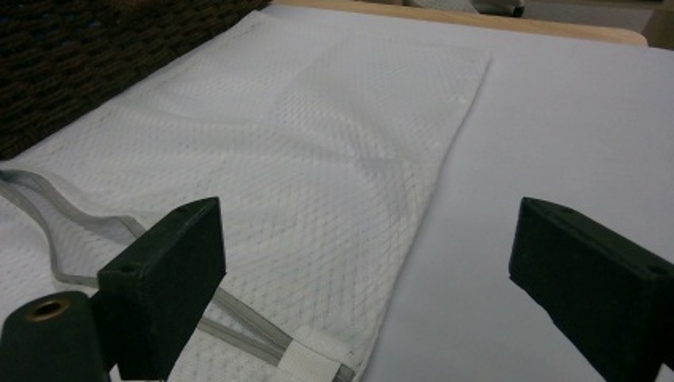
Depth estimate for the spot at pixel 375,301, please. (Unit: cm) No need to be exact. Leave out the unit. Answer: 17
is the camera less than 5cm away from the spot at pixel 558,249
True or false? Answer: False.
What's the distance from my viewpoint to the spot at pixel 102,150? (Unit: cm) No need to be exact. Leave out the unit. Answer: 26
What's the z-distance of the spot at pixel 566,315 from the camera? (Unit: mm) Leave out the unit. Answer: 80
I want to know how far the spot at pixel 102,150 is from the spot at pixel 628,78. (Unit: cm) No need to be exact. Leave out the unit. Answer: 43
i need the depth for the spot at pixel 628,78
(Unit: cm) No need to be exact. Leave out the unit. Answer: 29
